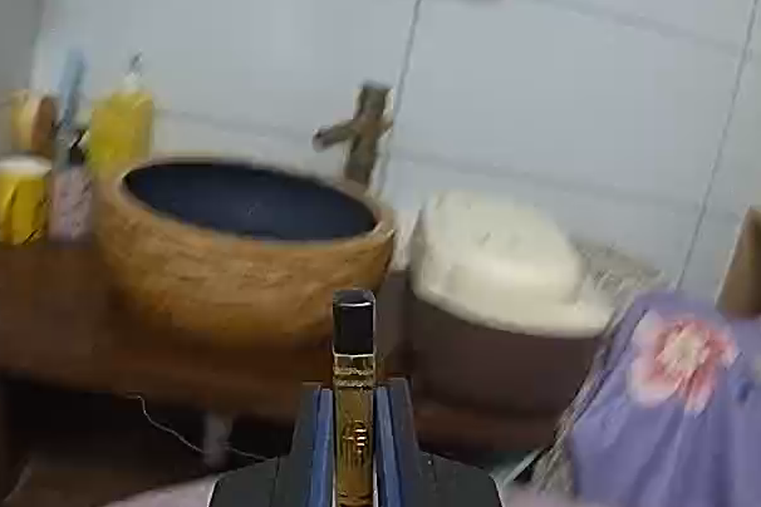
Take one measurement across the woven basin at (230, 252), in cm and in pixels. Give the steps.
Physical span ≈ 34.4 cm
Edges: (96, 231), (383, 275)
Apparent span = √((383 − 96)² + (275 − 231)²) = 290 px
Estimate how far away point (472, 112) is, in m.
1.233
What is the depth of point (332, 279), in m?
0.862
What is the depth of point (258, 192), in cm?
111.9
